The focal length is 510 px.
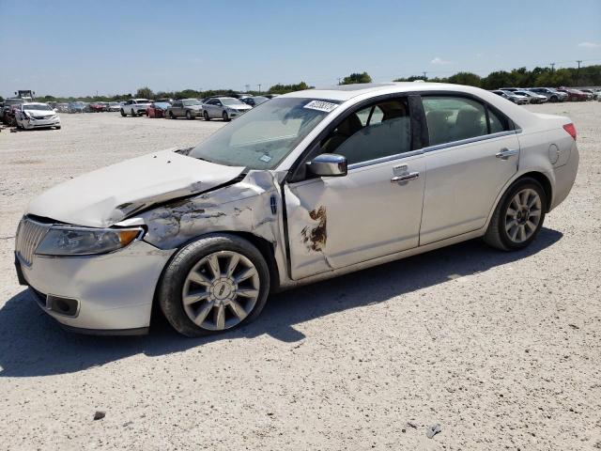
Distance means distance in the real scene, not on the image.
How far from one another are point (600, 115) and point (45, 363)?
2731 centimetres

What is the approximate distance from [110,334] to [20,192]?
6419 millimetres

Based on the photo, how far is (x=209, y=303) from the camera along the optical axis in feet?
11.1

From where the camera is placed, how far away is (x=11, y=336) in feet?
11.7

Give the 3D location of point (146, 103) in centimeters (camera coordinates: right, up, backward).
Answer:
(-1368, 1077, -4525)

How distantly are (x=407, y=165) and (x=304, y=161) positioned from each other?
0.87m

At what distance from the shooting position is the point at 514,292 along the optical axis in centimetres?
401

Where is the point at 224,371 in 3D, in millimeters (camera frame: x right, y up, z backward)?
(-453, -874, -3059)

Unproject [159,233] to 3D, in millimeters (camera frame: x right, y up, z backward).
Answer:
(-886, -50, -3201)

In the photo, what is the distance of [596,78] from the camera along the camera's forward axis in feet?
250

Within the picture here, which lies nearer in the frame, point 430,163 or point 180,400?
point 180,400

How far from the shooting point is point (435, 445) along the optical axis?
7.84 feet

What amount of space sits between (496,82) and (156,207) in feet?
266

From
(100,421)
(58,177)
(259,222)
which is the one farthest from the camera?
(58,177)

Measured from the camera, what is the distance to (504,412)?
2604 mm

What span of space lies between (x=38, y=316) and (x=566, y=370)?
3.64 meters

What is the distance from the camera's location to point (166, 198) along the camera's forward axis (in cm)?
326

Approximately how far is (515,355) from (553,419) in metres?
0.61

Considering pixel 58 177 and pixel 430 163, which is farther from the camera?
pixel 58 177

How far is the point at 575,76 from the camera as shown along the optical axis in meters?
76.3

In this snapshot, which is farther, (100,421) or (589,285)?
(589,285)

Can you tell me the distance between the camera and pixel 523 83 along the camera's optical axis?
7338cm

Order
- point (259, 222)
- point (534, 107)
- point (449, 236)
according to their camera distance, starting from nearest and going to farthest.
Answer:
1. point (259, 222)
2. point (449, 236)
3. point (534, 107)
